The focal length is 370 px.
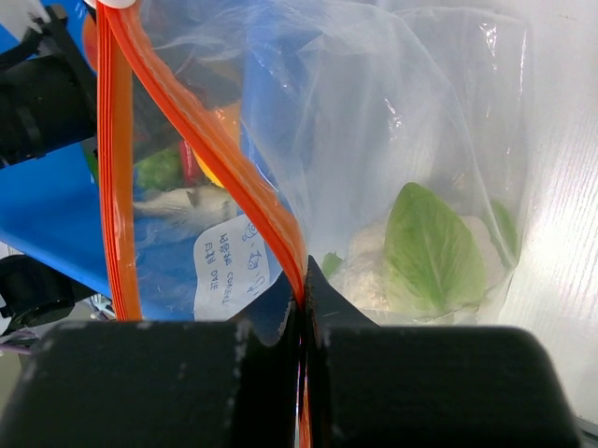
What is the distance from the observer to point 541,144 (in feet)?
0.838

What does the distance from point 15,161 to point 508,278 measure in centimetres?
36.9

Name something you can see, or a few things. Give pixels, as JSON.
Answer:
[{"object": "white cauliflower", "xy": [365, 272]}]

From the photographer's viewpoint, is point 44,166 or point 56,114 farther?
point 44,166

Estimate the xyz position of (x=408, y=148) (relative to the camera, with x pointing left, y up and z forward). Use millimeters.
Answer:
(-92, 50, 291)

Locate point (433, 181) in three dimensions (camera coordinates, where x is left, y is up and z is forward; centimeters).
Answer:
(-11.2, 2.3, 29.1)

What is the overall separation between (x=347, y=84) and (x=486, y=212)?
153 mm

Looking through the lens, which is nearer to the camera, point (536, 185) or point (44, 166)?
point (536, 185)

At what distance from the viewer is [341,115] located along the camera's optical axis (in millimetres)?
302

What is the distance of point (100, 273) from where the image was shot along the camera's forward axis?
35.4 cm

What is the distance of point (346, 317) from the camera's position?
0.075 metres

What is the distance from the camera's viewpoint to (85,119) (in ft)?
0.825

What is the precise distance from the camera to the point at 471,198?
28.5 centimetres

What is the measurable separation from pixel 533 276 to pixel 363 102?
0.198m

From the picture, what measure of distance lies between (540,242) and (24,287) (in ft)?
1.779

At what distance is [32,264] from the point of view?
448mm

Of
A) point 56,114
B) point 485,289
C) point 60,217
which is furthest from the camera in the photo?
point 60,217

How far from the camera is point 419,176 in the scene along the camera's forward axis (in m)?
0.291
